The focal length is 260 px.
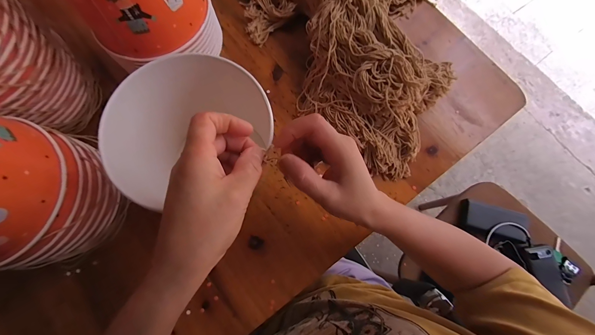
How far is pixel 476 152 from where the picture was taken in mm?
1116

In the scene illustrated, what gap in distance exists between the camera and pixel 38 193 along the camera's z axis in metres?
0.260

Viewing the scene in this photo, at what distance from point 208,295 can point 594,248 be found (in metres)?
1.449

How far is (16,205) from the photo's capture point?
0.796 ft

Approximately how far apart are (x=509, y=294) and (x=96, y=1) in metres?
0.524

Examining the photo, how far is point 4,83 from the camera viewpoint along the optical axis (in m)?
0.295

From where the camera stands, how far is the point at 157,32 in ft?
1.046

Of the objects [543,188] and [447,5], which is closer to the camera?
[543,188]

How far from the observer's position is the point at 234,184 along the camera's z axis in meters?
0.194

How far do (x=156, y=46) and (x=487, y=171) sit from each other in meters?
1.254

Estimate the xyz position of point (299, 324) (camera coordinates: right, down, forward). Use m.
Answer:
(0.003, 0.213, 0.357)

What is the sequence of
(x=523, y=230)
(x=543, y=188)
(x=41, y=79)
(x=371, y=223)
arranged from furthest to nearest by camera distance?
(x=543, y=188) → (x=523, y=230) → (x=41, y=79) → (x=371, y=223)

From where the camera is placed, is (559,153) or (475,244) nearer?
(475,244)

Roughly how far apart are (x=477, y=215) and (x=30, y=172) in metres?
0.803

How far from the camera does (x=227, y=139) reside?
0.759 ft

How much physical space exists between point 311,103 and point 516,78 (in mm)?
1306

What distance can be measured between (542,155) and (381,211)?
1274 mm

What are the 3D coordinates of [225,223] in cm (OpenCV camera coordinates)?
(-5.0, 3.9, 18.3)

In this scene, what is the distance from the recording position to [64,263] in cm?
34.4

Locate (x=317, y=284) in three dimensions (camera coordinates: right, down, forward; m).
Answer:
(0.036, 0.207, 0.463)

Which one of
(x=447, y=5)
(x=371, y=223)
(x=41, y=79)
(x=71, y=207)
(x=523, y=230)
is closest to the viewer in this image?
(x=371, y=223)

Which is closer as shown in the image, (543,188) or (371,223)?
(371,223)

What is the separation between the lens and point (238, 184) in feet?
0.642
